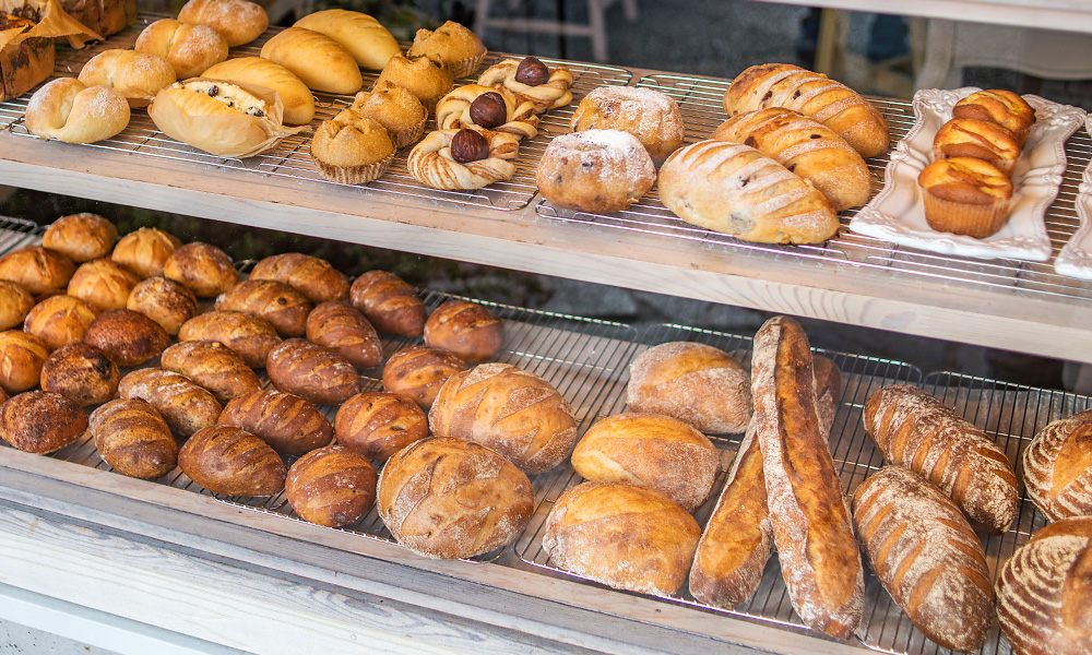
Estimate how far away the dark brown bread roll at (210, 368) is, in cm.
221.9
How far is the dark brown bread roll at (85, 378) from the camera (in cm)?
220.9
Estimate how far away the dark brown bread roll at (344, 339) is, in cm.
232.0
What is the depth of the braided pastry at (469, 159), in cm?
172.2
